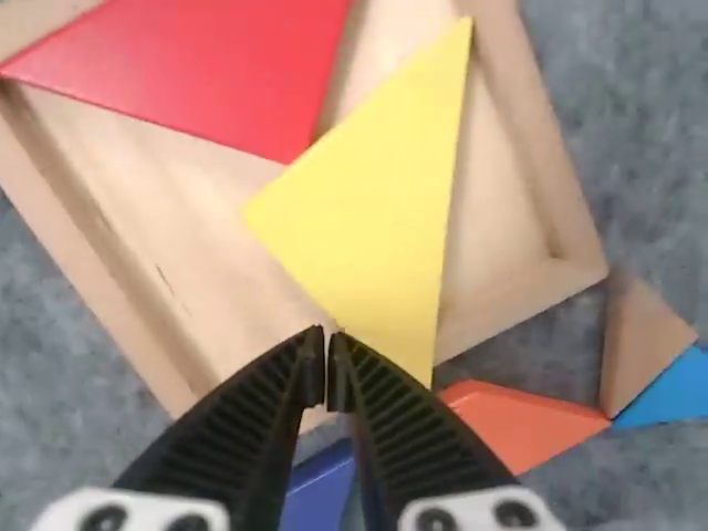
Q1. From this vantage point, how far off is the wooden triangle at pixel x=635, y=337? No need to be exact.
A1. 6 inches

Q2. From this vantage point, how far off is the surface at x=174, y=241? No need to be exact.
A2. 5 inches

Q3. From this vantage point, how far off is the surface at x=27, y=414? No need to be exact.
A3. 6 inches

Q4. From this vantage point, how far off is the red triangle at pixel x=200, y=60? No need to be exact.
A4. 5 inches

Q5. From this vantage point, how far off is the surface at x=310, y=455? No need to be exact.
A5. 6 inches

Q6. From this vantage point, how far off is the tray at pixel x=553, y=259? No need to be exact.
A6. 6 inches

